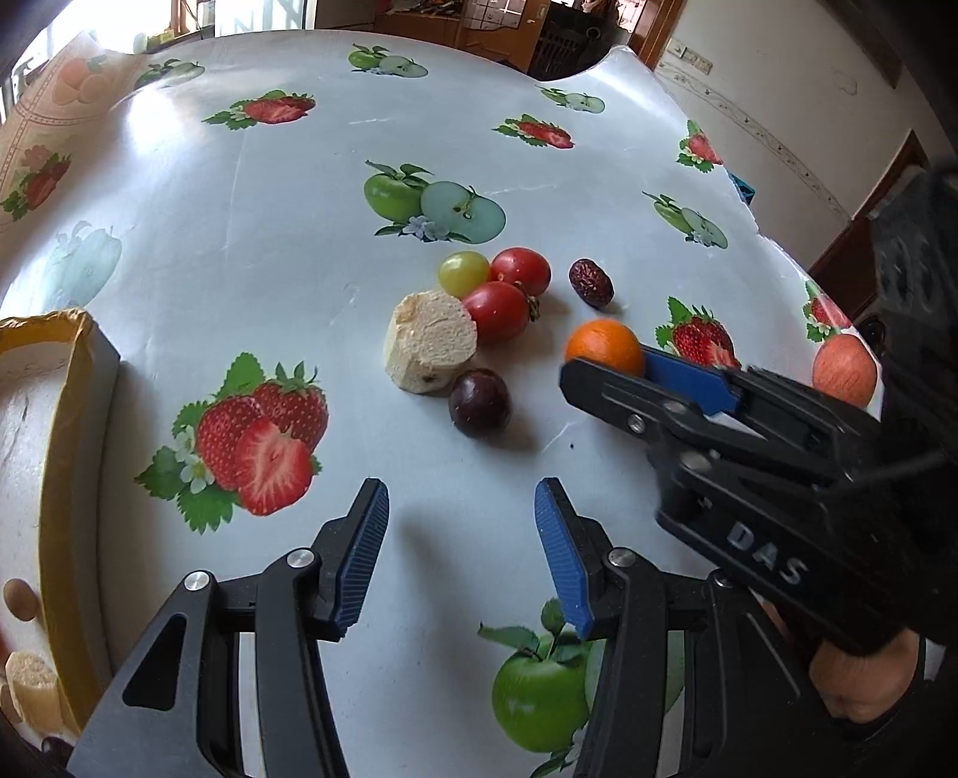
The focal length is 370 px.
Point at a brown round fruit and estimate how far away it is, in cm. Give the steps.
Pixel: (480, 403)
Edges: (469, 371), (488, 434)
Apparent size = √((488 - 469)² + (434 - 371)²) = 66 px
Physical size ≈ 2.5 cm
Depth = focal length × physical size / apparent size = 370 × 2.5 / 66 = 14.0 cm
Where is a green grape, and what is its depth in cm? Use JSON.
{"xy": [464, 271], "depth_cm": 17.3}
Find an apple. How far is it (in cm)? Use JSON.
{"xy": [470, 217], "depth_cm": 21.4}
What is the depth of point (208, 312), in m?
0.149
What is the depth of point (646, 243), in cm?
24.0
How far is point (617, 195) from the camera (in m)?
0.268
